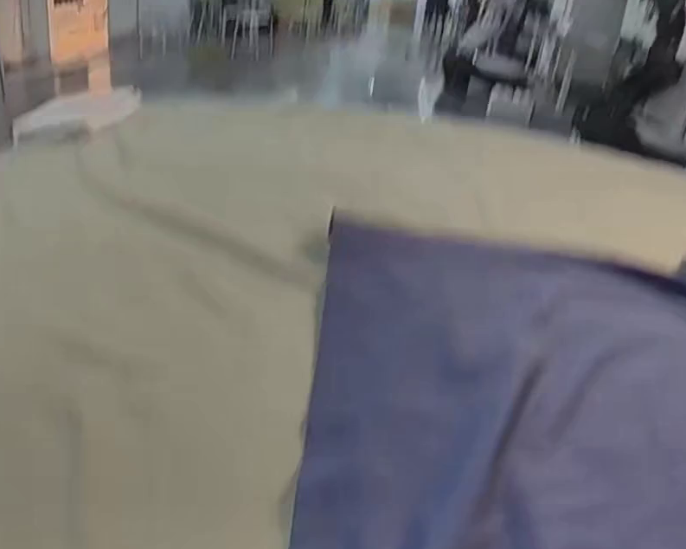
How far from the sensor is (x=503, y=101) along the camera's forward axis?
3.444 metres

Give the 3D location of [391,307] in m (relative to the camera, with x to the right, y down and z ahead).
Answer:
(0.042, 0.028, 0.422)

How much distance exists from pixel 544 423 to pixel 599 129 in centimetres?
271.0

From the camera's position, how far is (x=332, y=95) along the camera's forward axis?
11.933ft

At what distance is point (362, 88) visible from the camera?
392.3 centimetres

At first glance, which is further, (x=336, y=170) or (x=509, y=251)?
(x=336, y=170)

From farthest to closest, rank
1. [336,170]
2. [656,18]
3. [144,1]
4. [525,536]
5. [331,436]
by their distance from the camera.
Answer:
[144,1] → [656,18] → [336,170] → [331,436] → [525,536]

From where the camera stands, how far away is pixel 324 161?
0.742 metres

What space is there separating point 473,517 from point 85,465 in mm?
245

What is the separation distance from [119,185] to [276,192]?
0.745 feet

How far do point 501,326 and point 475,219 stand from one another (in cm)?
22.5

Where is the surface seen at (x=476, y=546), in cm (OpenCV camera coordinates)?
(7.2, 14.6, 23.0)

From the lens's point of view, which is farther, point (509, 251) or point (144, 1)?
point (144, 1)

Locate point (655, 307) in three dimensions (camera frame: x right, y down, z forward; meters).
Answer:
(0.345, 0.021, 0.474)

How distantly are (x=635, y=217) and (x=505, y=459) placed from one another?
0.604m

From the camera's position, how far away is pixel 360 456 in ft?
0.940

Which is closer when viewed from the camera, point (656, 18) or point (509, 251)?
point (509, 251)

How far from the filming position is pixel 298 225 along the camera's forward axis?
0.549 metres

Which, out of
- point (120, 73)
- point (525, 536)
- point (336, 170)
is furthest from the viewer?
point (120, 73)

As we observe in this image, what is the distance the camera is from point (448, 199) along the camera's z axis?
0.649 m

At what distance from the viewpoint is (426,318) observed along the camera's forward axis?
41.3cm

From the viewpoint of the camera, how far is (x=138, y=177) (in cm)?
67.6

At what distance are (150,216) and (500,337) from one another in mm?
414
